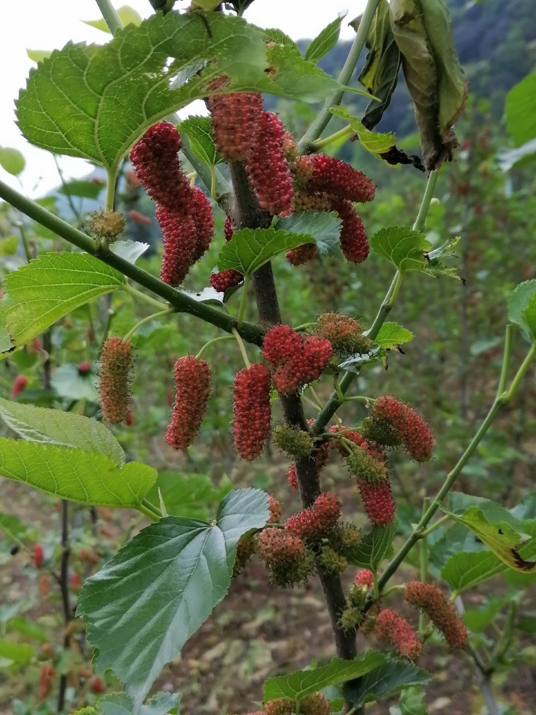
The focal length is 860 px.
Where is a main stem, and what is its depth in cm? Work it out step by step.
Position in the image: (290, 403)
Opposite edges: (236, 163), (347, 657)
Apparent size = sqrt((347 - 236)^2 + (657 - 163)^2) = 506 px
Actual size: about 17.5 cm
Depth = focal length * actual size / apparent size = 860 * 17.5 / 506 = 29.7 cm
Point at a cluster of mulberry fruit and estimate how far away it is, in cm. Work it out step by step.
Position in the image: (173, 202)
Opposite edges: (153, 126), (184, 277)
Apparent size = sqrt((184 - 153)^2 + (277 - 126)^2) = 154 px
Actual size: about 4.9 cm
Depth = focal length * actual size / apparent size = 860 * 4.9 / 154 = 27.4 cm
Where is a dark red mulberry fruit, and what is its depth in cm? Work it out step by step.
Position in the image: (252, 409)
Opposite edges: (249, 460), (254, 362)
Apparent size = sqrt((254 - 249)^2 + (460 - 362)^2) = 98 px
Actual size: about 3.1 cm
Depth = focal length * actual size / apparent size = 860 * 3.1 / 98 = 27.2 cm
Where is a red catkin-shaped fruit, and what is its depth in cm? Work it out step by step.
Position in the image: (271, 167)
Opposite edges: (265, 111), (276, 214)
Apparent size = sqrt((276 - 265)^2 + (214 - 111)^2) = 104 px
Actual size: about 3.1 cm
Depth = focal length * actual size / apparent size = 860 * 3.1 / 104 = 25.6 cm
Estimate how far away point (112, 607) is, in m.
0.26
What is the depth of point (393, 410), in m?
0.30
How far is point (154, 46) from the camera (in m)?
0.23
